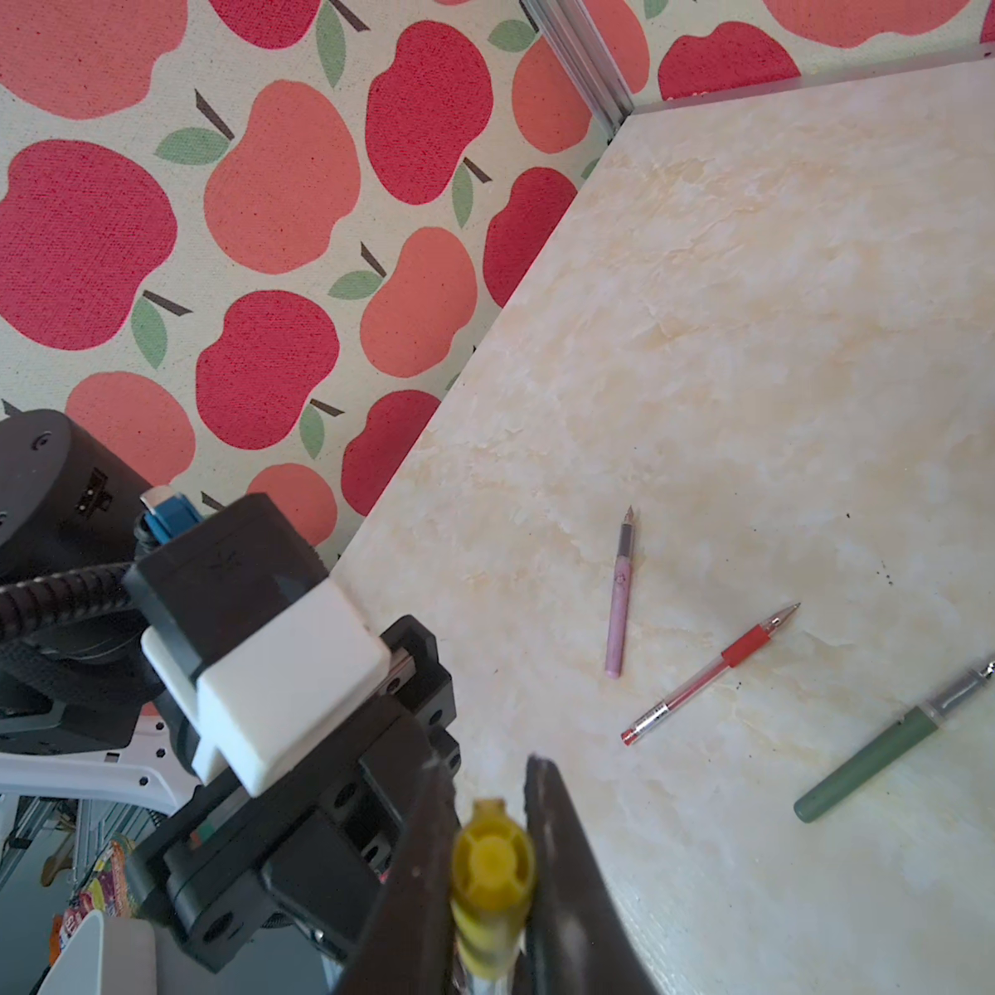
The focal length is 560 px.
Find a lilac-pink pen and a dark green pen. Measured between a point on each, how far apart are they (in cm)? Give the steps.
Lilac-pink pen: at (626, 533), depth ≈ 43.6 cm
Dark green pen: at (924, 716), depth ≈ 27.2 cm
Offset in the image plane ≈ 12.5 cm
Depth offset = 43.6 - 27.2 = 16.4 cm
Distance = sqrt(offset in the image plane^2 + depth offset^2) = sqrt(12.5^2 + 16.4^2) = 20.6 cm
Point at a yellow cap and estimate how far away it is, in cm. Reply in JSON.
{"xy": [493, 855], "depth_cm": 7.0}
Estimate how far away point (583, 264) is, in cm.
63.9
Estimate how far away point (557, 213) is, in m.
0.786
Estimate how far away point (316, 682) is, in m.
0.104
